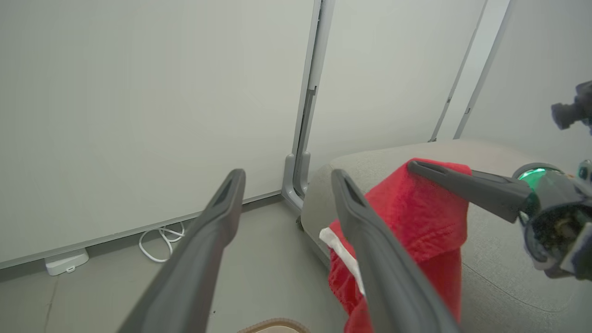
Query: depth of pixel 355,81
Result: 909 millimetres
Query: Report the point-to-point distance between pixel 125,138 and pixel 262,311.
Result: 556 millimetres
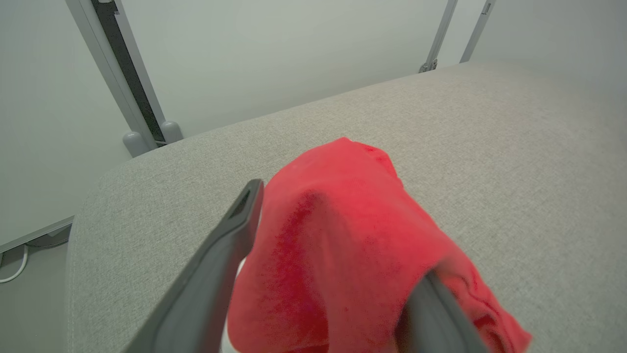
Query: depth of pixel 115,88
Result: 462 millimetres
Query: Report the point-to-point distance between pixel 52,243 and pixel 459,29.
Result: 1513 millimetres
